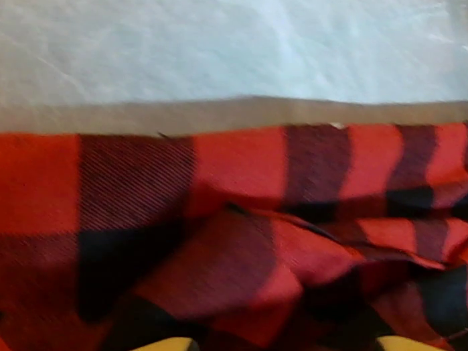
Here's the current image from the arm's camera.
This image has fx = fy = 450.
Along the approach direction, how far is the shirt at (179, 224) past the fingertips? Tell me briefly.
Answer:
2.1 inches from the fingertips.
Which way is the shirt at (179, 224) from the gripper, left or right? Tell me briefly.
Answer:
Confirmed: left.
